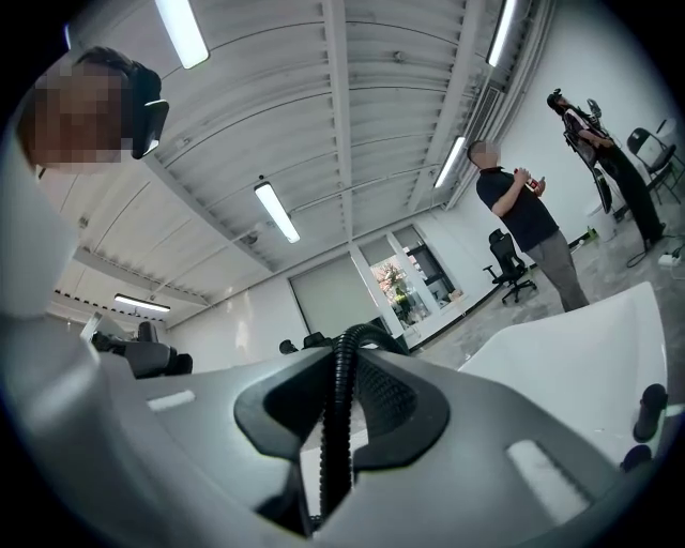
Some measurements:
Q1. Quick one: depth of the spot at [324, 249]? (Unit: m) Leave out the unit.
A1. 3.6

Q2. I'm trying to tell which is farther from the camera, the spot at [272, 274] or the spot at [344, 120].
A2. spot at [272, 274]

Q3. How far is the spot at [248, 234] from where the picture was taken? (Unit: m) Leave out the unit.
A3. 2.0

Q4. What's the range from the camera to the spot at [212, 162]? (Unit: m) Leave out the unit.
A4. 1.2

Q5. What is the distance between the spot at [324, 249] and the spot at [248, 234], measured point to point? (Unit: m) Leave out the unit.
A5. 1.8

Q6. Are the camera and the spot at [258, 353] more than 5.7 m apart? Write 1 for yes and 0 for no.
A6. 0

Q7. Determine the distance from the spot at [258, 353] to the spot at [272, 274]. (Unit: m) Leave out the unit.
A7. 1.8

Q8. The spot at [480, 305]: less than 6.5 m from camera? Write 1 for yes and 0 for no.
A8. 1

